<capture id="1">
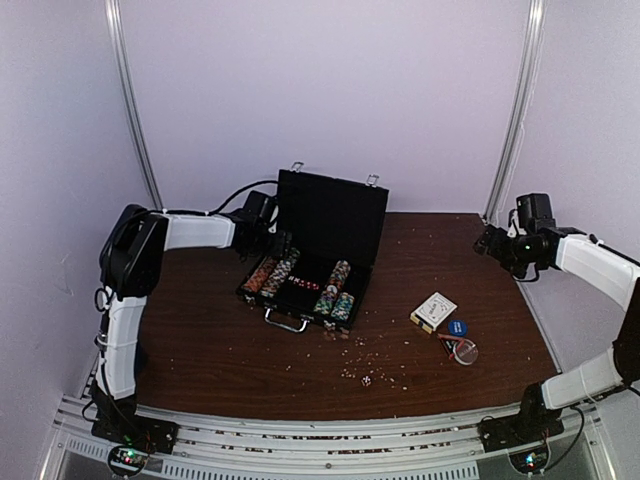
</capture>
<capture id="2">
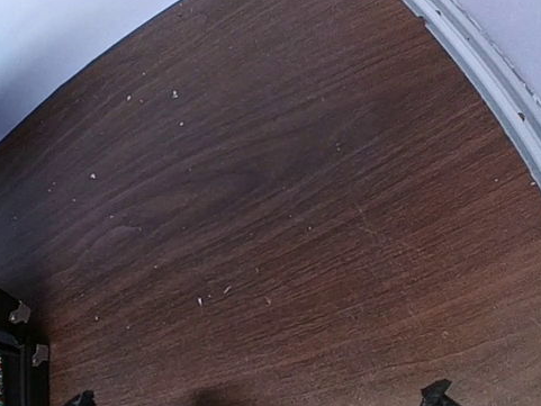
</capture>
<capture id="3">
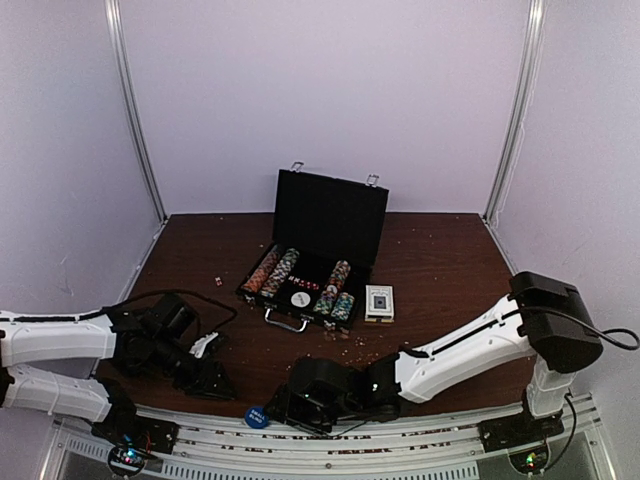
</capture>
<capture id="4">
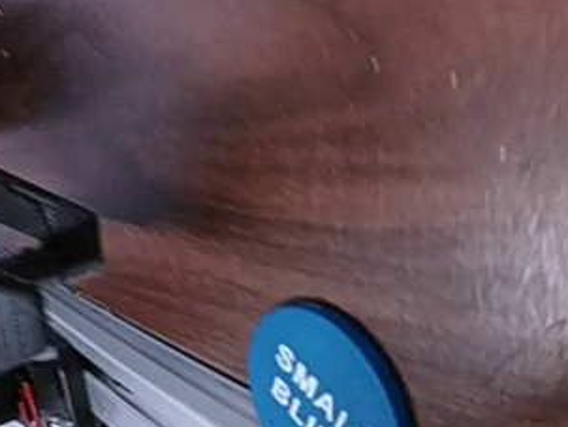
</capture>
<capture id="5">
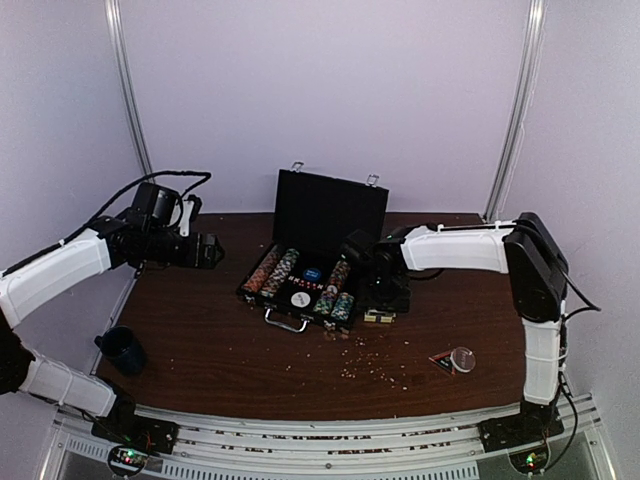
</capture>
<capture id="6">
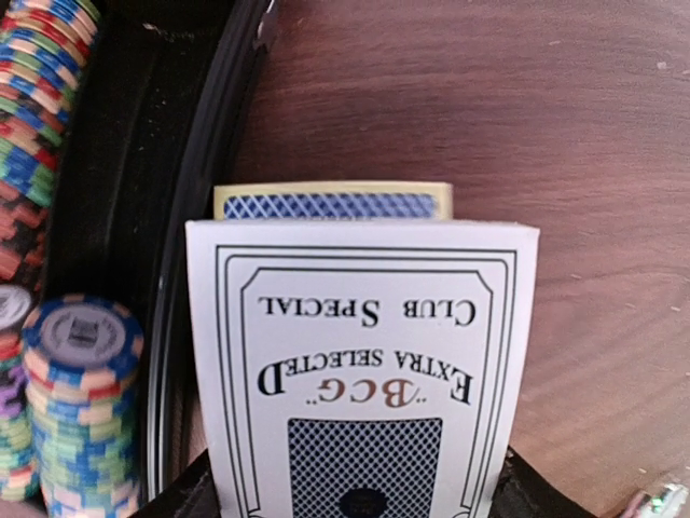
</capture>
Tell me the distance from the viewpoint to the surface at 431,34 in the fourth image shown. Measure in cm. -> 9.5 centimeters
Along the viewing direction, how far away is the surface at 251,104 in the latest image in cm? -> 11.0 centimeters
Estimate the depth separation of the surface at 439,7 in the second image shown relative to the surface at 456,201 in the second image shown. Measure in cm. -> 9.5 centimeters
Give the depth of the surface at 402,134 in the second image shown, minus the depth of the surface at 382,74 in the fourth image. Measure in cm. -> 14.8 centimeters
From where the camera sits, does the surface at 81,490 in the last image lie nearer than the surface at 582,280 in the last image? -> yes
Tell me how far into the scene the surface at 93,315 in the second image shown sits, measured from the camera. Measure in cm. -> 29.8 centimeters
